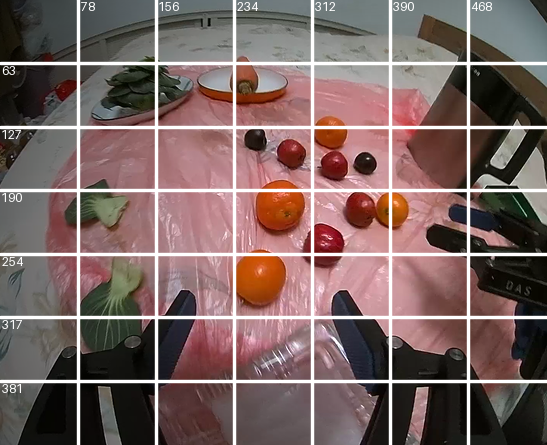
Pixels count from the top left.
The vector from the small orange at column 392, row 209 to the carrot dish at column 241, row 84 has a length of 0.290 m.
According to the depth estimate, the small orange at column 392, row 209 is 0.220 m from the camera.
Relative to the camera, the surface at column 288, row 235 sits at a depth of 0.208 m.
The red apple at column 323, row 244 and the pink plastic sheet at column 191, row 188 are 0.133 m apart.
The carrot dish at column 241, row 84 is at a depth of 0.331 m.
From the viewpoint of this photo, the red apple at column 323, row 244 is 0.187 m away.
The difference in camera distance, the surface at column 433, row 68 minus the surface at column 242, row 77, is 0.352 m.
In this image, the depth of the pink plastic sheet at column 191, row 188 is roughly 0.218 m.
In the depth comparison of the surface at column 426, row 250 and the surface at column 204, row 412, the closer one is the surface at column 204, row 412.
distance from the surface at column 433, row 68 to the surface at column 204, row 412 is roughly 1.230 m
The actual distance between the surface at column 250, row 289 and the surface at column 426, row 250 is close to 0.188 m.
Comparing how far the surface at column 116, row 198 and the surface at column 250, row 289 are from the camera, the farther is the surface at column 116, row 198.
